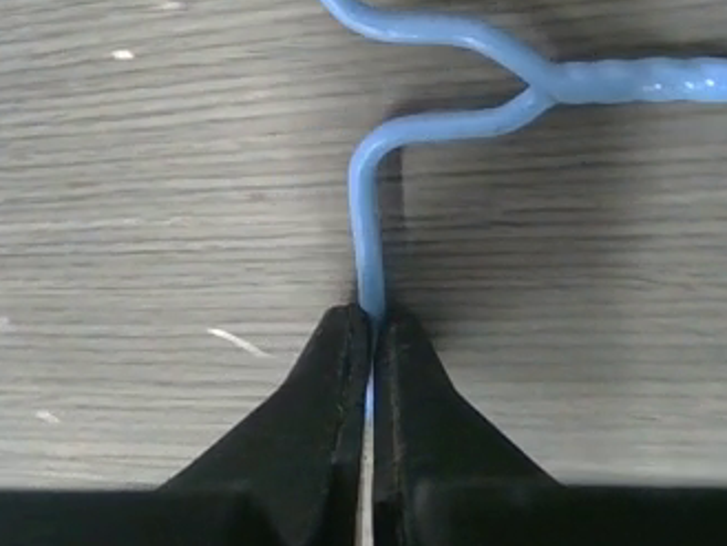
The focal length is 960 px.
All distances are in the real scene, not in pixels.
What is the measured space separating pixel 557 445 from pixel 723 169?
5.3 centimetres

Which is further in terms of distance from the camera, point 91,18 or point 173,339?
point 173,339

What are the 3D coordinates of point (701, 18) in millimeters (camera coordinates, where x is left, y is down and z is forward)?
(-41, -31, 112)

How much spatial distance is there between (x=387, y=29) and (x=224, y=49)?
26 millimetres

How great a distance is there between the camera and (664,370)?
13.9cm

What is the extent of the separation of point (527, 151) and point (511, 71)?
0.039ft

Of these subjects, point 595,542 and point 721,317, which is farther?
point 721,317

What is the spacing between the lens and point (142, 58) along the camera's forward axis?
0.139 metres

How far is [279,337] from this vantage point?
158 mm

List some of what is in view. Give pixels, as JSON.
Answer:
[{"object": "bare blue wire hanger", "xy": [668, 82]}]

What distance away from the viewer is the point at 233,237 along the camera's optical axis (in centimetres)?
15.1

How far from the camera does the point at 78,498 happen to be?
0.115 feet

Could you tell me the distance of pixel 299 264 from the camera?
0.149 metres

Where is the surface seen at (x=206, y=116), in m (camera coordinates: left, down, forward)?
(0.023, -0.023, 0.141)

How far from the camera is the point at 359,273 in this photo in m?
0.143

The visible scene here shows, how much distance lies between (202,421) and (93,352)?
23 mm

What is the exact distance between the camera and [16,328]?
17.6cm

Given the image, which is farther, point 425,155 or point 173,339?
point 173,339
